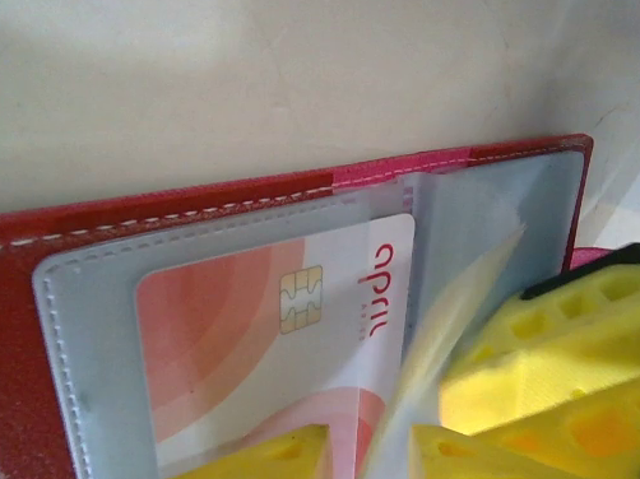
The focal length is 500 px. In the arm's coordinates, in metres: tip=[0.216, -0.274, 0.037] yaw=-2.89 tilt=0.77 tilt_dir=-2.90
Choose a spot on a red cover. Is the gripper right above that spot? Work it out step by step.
Red cover: pixel (29, 340)
Going straight down, the gripper lands at: (325, 414)
Gap right in the picture ≈ -0.042 m
Gap up in the picture ≈ 0.038 m
Picture right, in the arm's axes = (cos(yaw), sin(yaw)) = (cos(-2.89), sin(-2.89)) = (-0.969, -0.249)
Picture up, in the arm's axes = (-sin(yaw), cos(yaw)) = (0.249, -0.969)
Move = gap right * picture right + gap up * picture up = -0.042 * (-0.969, -0.249) + 0.038 * (0.249, -0.969) = (0.050, -0.026) m
New position = tip + move = (0.216, -0.274) + (0.050, -0.026) = (0.266, -0.300) m
Distance to move = sqrt(0.050^2 + (-0.026)^2) = 0.056 m
Lined up (within 0.02 m)? 0.056 >= 0.02, so no
